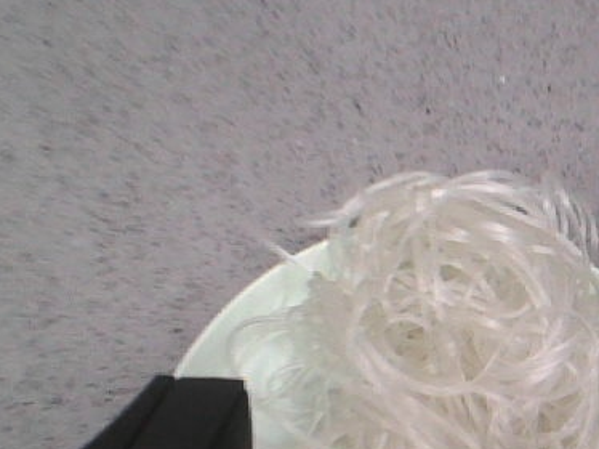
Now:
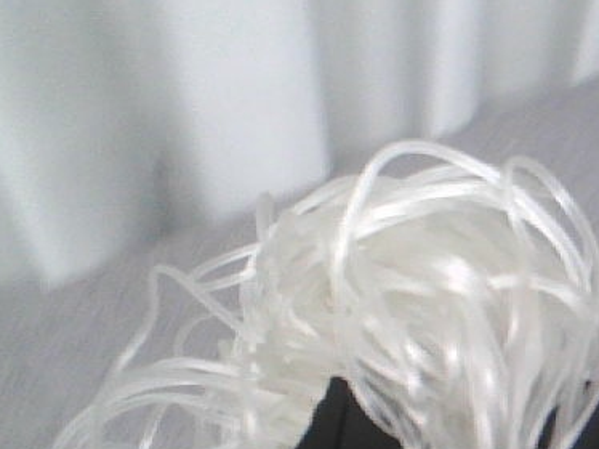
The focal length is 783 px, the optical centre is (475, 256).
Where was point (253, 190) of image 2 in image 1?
out of view
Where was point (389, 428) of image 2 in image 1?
moved
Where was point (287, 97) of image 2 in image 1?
out of view
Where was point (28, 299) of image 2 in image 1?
out of view
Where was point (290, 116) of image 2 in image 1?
out of view
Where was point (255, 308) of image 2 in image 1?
moved
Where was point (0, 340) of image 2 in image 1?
out of view
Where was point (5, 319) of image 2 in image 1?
out of view
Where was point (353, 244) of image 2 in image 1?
moved
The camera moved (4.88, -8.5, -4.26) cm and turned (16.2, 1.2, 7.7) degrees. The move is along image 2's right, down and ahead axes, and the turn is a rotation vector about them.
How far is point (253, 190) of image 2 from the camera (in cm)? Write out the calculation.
In image 1: out of view, so can't triangulate
Depth ≈ 51.0 cm
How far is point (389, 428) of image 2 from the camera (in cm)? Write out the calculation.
In image 1: it moved, so can't triangulate
Depth ≈ 10.1 cm
